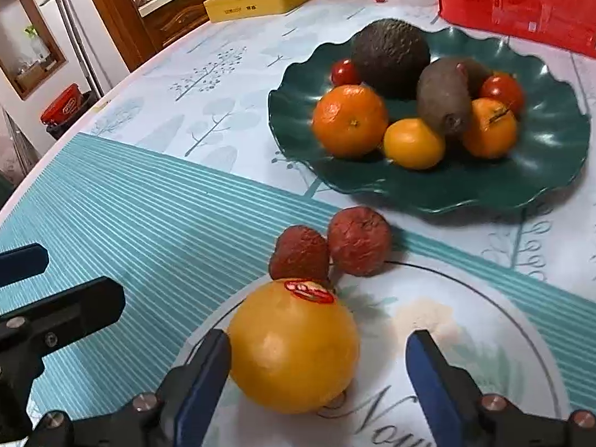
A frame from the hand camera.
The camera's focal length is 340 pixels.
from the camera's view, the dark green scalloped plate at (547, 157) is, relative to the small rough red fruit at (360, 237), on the right.
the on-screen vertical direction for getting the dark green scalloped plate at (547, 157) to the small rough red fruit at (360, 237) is down
